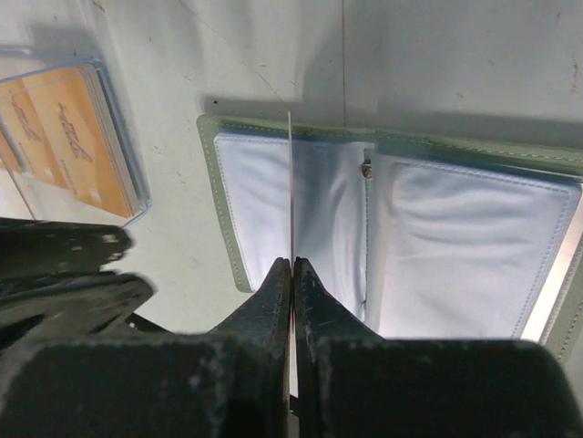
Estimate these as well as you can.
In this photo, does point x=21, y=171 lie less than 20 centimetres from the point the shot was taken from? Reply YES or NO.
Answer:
NO
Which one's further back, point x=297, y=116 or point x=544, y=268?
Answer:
point x=297, y=116
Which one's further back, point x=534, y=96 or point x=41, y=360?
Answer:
point x=534, y=96
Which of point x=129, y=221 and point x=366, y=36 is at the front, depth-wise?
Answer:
point x=366, y=36
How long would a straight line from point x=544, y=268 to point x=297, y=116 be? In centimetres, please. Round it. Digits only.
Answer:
10
